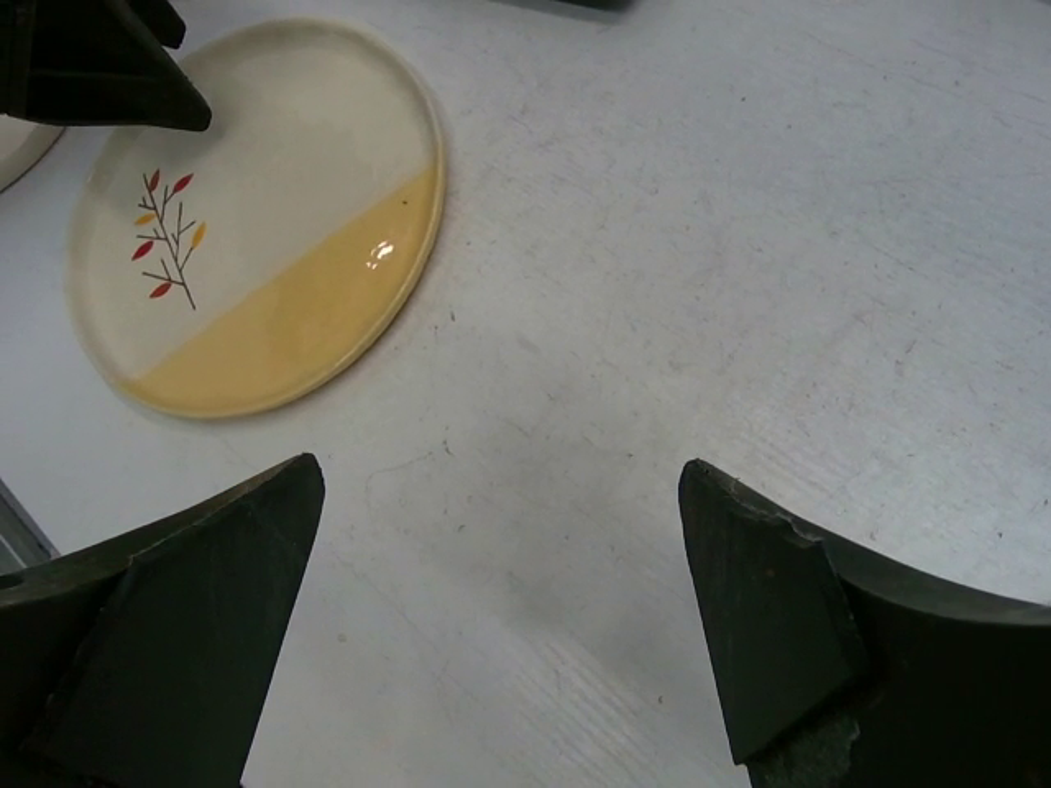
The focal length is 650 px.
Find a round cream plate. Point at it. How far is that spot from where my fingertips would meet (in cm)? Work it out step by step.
Where the fingertips would meet: at (498, 475), depth ~ 14.9 cm
Round cream plate: at (247, 253), depth ~ 31.5 cm
Forward = object depth - fingertip depth = 31.5 - 14.9 = 16.6 cm
Right of the fingertips ~ -13.1 cm
Down from the fingertips ~ -9.0 cm
Straight-line distance = sqrt(forward**2 + right**2 + down**2) = sqrt(16.6**2 + (-13.1)**2 + (-9.0)**2) = 23.0 cm
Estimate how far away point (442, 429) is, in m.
0.267
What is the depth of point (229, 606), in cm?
10.5
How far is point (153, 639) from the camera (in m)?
0.084
